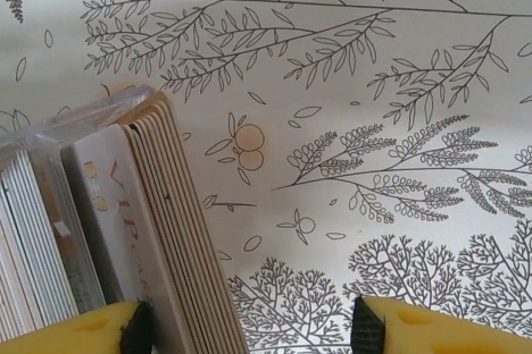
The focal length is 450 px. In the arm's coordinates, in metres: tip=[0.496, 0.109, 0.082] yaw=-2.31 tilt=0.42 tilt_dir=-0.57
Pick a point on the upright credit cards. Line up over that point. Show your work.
Upright credit cards: at (171, 254)
Spot straight below the gripper: (264, 246)
Offset right in the image ≈ -0.016 m
Offset up in the image ≈ 0.016 m
Image right, in the arm's axes = (cos(yaw), sin(yaw)) = (cos(-2.31), sin(-2.31)) = (-0.674, -0.739)
Image up, in the arm's axes = (-sin(yaw), cos(yaw)) = (0.739, -0.674)
Move = offset right × image right + offset up × image up = -0.016 × (-0.674, -0.739) + 0.016 × (0.739, -0.674) = (0.023, 0.001) m
New position = tip + move = (0.496, 0.109) + (0.023, 0.001) = (0.519, 0.110) m
Length of the move = √(0.023² + 0.001²) = 0.023 m
Lined up before the move (within 0.02 m)? 0.023 ≥ 0.02, so no
